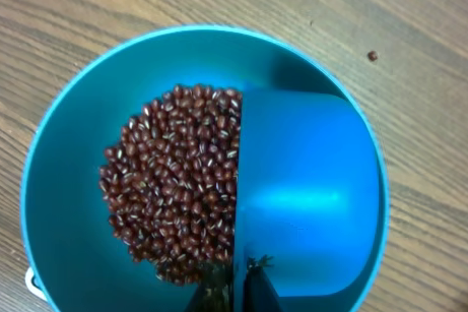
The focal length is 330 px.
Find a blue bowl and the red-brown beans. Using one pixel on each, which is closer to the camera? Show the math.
Blue bowl: at (59, 130), depth ≈ 15.1 cm
Red-brown beans: at (176, 197), depth ≈ 18.8 cm
Comparison: 15.1 < 18.8
Answer: blue bowl
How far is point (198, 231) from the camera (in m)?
0.190
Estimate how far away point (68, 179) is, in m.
0.168
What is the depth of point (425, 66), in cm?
24.8
